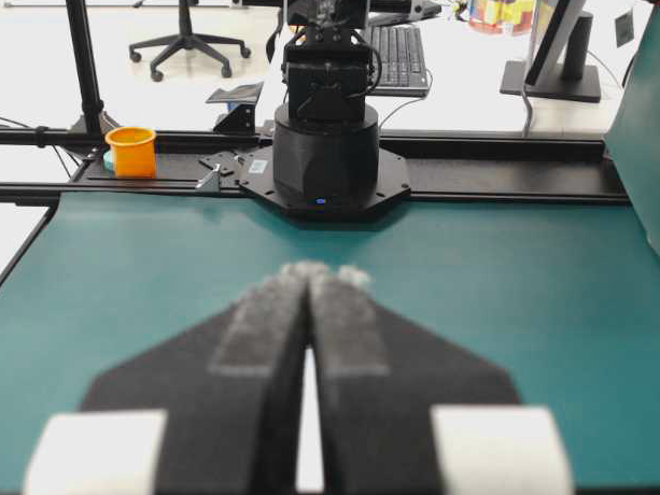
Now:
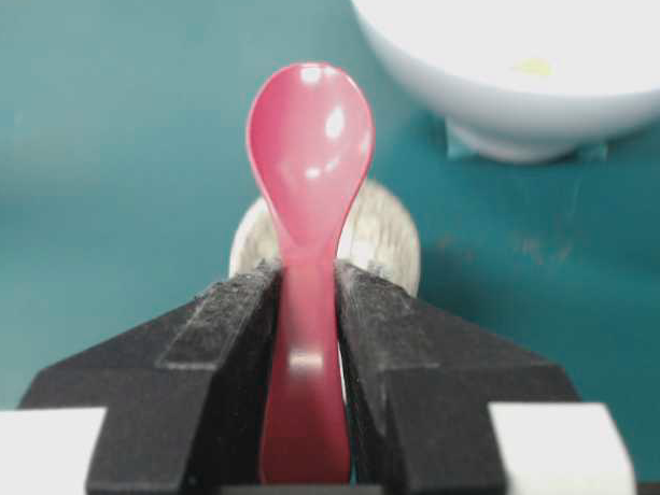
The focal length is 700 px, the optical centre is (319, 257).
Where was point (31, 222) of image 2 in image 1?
out of view
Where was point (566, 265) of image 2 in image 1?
out of view
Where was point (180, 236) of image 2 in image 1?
out of view
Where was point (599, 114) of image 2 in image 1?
out of view
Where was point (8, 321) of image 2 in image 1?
out of view
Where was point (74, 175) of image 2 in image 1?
out of view
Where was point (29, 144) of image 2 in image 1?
out of view
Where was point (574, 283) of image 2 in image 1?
out of view
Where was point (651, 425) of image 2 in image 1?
out of view
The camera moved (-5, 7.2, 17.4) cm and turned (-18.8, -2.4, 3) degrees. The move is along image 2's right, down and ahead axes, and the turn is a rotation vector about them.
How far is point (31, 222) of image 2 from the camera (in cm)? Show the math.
Same point in image 1: out of view, so can't triangulate
Depth ≈ 28.1 cm
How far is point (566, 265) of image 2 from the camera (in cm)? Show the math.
Same point in image 1: out of view, so can't triangulate
Depth ≈ 25.4 cm
